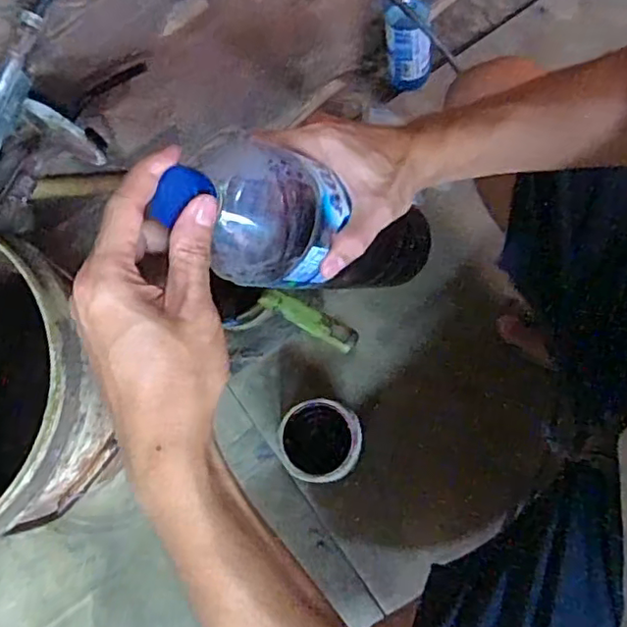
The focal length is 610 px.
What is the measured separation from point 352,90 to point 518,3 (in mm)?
328

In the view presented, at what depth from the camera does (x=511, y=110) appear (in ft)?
1.384

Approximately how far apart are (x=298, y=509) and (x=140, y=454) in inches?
23.40

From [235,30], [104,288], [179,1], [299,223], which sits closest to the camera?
[104,288]

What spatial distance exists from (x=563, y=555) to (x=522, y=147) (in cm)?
37.8

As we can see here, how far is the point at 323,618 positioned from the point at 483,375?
591 mm

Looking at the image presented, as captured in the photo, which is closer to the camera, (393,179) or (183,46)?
(393,179)

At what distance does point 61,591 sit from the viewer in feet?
2.698

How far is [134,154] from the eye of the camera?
2.518 ft

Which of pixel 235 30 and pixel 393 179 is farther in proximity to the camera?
pixel 235 30

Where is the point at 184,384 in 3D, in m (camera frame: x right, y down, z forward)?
(-0.060, 0.033, 0.282)

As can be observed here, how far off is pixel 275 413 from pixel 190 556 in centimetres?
58.7

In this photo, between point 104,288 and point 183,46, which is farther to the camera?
point 183,46

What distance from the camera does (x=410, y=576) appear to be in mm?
808

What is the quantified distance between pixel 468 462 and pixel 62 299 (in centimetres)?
56.9

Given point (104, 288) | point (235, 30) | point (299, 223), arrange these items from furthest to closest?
point (235, 30)
point (299, 223)
point (104, 288)

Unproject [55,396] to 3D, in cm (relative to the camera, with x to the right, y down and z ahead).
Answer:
(-21.6, 7.0, 50.7)

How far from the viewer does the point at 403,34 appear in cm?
86.6

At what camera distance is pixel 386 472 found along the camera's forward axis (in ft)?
2.770

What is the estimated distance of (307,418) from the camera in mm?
743

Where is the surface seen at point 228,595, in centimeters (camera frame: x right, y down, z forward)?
(-3.8, 12.6, 27.0)

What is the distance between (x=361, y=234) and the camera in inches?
15.92

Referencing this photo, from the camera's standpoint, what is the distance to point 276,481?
84.0cm
